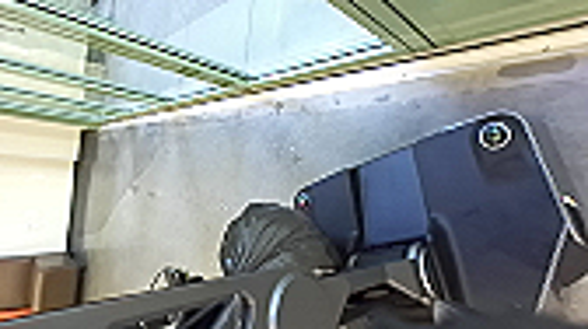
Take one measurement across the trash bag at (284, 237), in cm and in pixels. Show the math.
Actual size: about 23.2 cm
Opposite edges: (224, 240), (322, 236)
Size in the image = sqrt((322 - 224)^2 + (240 - 236)^2) = 98 px
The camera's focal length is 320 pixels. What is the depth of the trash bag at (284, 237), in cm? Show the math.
Depth = focal length * actual size / size in the image = 320 * 23.2 / 98 = 75.8 cm
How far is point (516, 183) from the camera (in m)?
0.595
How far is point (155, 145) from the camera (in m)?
2.460
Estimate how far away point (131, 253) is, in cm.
263.4
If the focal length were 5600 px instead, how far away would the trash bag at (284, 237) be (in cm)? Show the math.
Depth = focal length * actual size / size in the image = 5600 * 23.2 / 98 = 1325.7 cm
